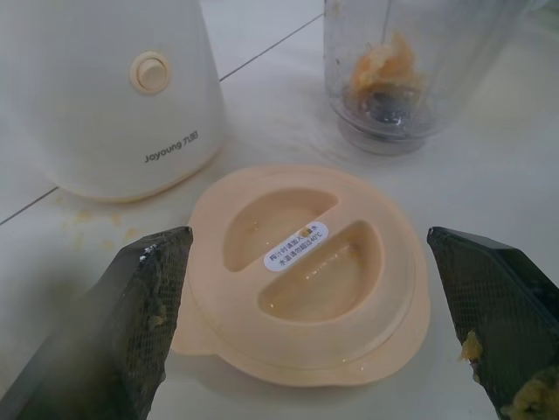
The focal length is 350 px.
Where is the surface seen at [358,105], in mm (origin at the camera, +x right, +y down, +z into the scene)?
(56, -73, 237)

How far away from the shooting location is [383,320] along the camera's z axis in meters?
0.15

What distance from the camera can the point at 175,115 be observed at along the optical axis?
201mm

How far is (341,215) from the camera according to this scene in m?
0.19

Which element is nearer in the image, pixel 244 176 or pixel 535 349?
pixel 535 349

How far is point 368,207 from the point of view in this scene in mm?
195

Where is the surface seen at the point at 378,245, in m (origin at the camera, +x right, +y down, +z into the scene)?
(0.053, 0.018, 0.179)

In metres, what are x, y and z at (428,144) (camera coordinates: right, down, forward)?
(0.119, -0.052, 0.270)

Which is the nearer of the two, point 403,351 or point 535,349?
point 535,349

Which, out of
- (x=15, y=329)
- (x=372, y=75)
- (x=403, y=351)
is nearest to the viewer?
(x=403, y=351)

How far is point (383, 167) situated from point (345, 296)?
120 mm

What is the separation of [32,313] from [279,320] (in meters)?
0.13

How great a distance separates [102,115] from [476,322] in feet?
0.61

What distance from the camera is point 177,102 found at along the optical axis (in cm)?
19.8

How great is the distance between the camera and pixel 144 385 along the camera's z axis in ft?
0.22

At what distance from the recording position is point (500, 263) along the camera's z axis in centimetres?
6.9

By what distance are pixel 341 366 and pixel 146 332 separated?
9.8 centimetres

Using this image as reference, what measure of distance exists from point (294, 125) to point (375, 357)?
0.642 feet

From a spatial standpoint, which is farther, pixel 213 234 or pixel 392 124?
pixel 392 124

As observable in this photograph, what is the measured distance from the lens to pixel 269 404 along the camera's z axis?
0.493 ft

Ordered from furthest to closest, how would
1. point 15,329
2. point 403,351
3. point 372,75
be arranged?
point 372,75, point 15,329, point 403,351

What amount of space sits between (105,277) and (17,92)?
0.16 meters

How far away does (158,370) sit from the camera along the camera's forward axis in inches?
2.90
